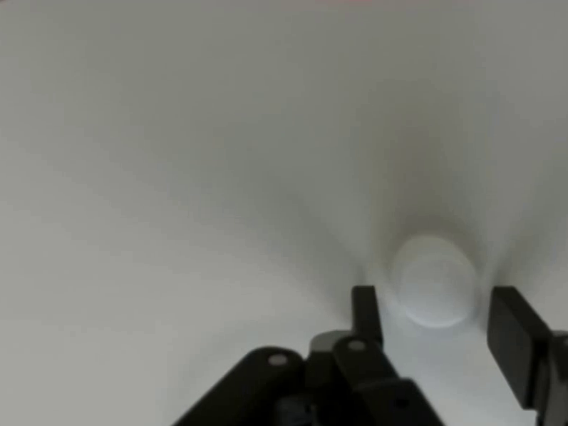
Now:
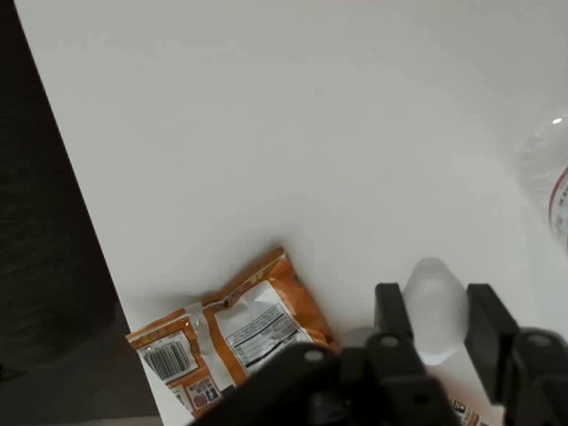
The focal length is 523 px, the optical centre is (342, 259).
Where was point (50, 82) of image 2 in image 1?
out of view
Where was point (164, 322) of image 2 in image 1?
out of view
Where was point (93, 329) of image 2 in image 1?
out of view
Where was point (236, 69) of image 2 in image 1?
[102, 410]
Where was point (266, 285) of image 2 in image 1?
out of view
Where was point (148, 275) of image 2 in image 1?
out of view
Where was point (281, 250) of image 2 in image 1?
out of view
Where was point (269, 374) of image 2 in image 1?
on the gripper
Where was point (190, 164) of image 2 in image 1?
out of view
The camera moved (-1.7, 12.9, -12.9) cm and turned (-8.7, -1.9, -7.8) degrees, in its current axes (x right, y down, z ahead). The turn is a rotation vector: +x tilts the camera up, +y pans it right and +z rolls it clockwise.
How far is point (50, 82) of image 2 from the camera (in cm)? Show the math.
Match in image 1: out of view, so can't triangulate
Depth by eye ≈ 33.6 cm
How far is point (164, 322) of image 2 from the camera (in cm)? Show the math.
Match in image 1: out of view, so can't triangulate
Depth by eye ≈ 35.6 cm
